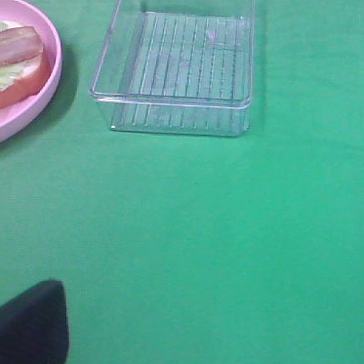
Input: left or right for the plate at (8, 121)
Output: Left
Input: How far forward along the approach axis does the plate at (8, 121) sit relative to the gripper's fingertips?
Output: Roughly 11.6 inches
